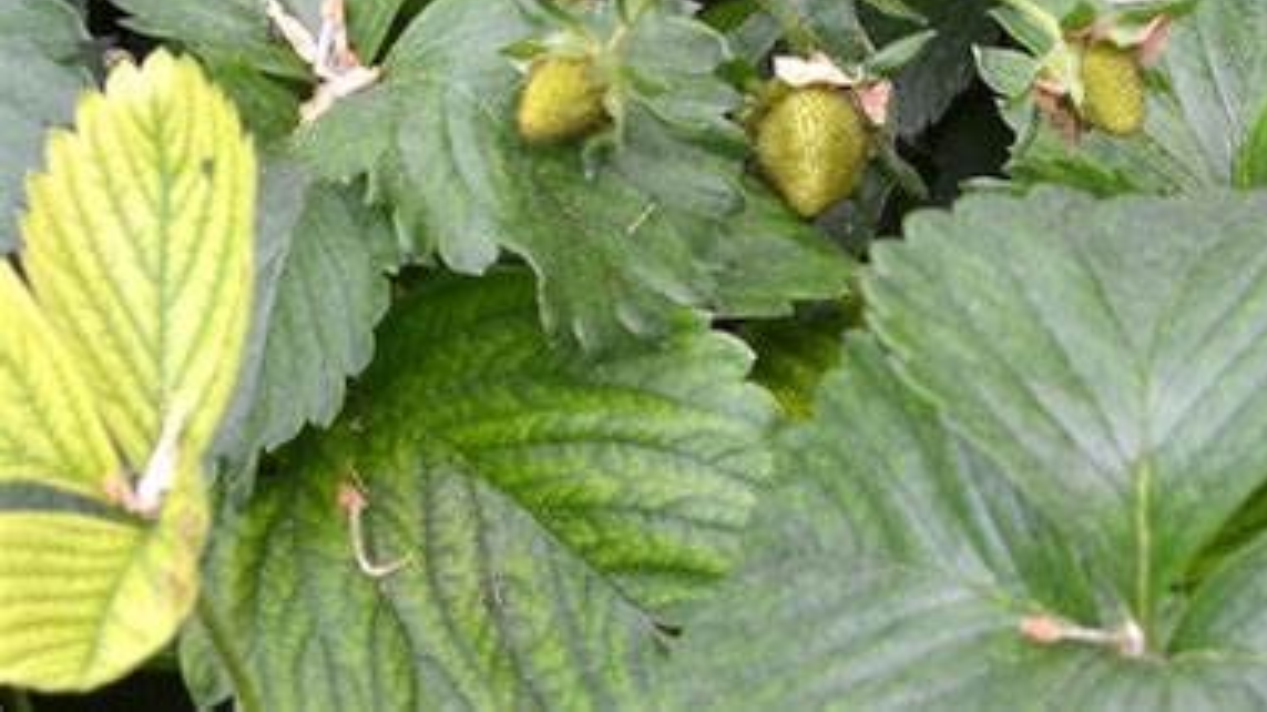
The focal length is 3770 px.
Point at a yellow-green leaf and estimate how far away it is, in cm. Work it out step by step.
Location: (147, 251)
Edges: (144, 64), (151, 450)
Size in pixels = √((151 - 144)² + (450 - 64)²) = 386 px
Actual size ≈ 4.8 cm
Distance from the camera = focal length × actual size / size in pixels = 3770 × 4.8 / 386 = 46.9 cm
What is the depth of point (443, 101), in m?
0.562
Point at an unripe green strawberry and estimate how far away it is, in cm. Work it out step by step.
Location: (813, 148)
Edges: (806, 88), (819, 214)
Size in pixels = √((819 - 806)² + (214 - 88)²) = 127 px
Actual size ≈ 2.0 cm
Distance from the camera = focal length × actual size / size in pixels = 3770 × 2.0 / 127 = 59.4 cm
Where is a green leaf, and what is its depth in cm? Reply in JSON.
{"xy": [1148, 347], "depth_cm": 46.5}
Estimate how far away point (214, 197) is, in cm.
47.1
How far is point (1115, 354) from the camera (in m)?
0.464
